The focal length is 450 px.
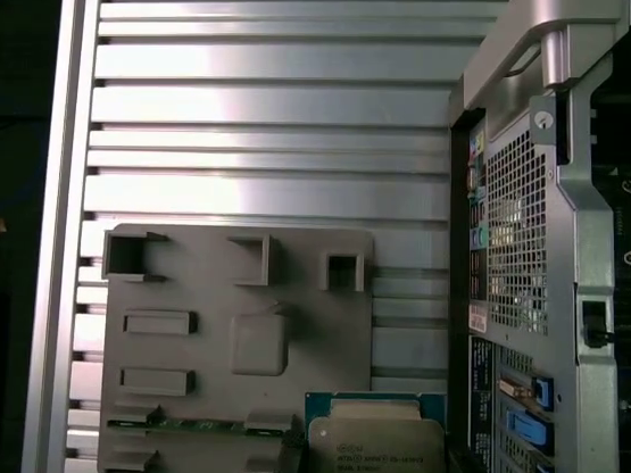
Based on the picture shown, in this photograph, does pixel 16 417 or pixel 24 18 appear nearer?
pixel 16 417

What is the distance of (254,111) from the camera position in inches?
14.99

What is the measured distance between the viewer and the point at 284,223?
14.68 inches

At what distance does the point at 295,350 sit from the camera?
0.357m

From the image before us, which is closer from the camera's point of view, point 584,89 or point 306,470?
point 306,470

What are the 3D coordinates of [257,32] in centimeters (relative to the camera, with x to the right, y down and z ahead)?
(-5.0, -17.7, 38.7)

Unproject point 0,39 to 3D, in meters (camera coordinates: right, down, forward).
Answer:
(-0.896, -0.562, 1.242)

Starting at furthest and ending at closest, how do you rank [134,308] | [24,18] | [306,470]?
[24,18] > [134,308] > [306,470]

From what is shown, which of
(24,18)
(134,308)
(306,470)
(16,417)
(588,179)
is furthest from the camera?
(24,18)

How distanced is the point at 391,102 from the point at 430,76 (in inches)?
1.55

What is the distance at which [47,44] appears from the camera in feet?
4.054

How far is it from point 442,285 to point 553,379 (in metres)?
0.154

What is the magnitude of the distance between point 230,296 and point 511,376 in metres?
0.215

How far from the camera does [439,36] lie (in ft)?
1.248

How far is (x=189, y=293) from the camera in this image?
363 mm

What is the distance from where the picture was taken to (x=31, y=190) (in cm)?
118.8

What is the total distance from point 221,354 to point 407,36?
0.306 meters

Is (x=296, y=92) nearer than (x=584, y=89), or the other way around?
(x=584, y=89)

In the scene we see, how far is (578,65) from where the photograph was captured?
0.684ft

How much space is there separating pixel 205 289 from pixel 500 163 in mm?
238

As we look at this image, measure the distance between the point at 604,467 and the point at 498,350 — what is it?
0.484 ft

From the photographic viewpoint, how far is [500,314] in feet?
0.924

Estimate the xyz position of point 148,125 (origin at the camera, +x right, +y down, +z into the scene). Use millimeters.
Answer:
(-145, -96, 385)
